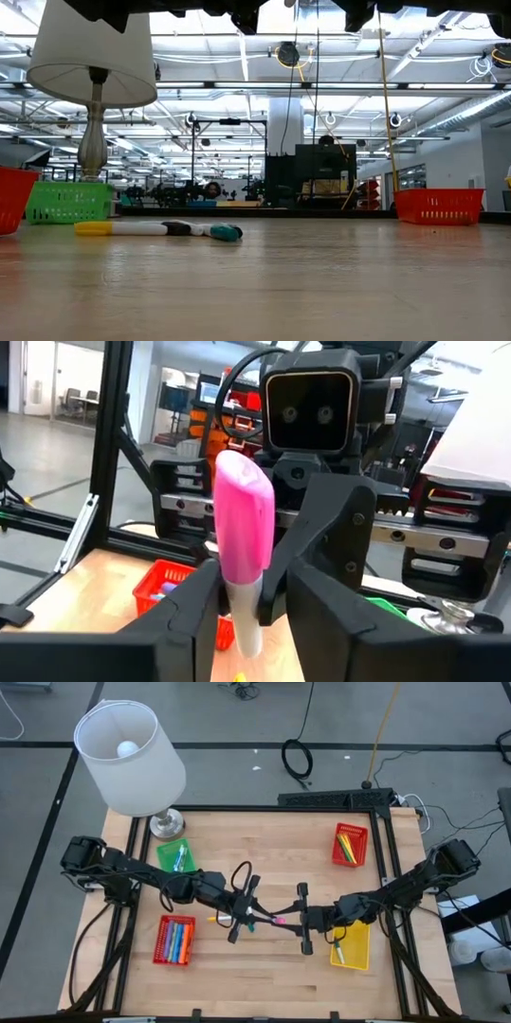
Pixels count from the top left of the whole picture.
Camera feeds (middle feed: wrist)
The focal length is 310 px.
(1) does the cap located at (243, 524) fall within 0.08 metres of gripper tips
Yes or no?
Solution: Yes.
